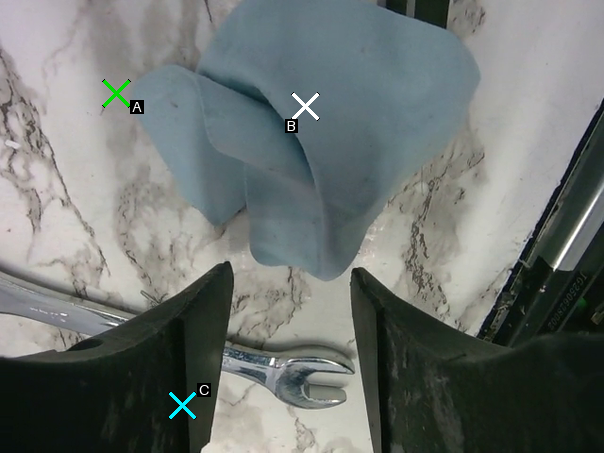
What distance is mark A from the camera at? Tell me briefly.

Depth: 4.9 inches.

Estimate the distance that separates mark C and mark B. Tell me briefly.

It's about 3.4 inches.

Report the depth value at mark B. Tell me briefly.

Depth: 4.2 inches.

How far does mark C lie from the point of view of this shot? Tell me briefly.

The depth is 3.6 inches.

